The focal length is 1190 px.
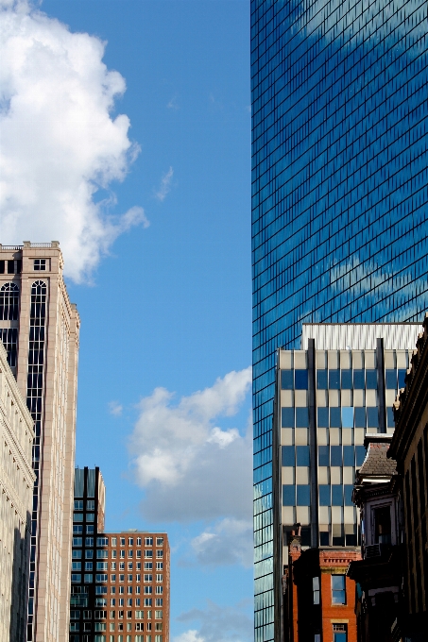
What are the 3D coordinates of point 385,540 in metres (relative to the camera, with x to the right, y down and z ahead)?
(9.66, 12.41, 67.25)

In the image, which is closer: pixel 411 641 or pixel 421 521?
pixel 411 641

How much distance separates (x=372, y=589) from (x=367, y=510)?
180 inches

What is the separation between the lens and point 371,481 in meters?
69.0

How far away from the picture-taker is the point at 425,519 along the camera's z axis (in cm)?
5241

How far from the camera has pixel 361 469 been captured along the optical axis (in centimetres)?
7044

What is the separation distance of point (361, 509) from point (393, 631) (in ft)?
52.3

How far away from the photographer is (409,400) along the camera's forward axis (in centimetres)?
5400

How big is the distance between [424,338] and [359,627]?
34843 millimetres

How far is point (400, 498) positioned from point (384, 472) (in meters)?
6.31

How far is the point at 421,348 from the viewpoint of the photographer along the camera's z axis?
162 feet

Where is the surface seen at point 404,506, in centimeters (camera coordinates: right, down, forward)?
(971, 945, 6056)

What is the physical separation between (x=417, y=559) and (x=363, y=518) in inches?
552

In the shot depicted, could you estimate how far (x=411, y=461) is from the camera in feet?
187

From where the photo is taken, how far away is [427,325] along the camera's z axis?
48812mm

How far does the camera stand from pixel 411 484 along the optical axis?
57.5 metres

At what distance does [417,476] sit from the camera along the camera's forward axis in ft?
181

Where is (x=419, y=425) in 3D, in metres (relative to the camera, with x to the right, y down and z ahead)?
(9.28, 4.73, 53.88)

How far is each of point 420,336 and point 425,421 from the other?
391cm
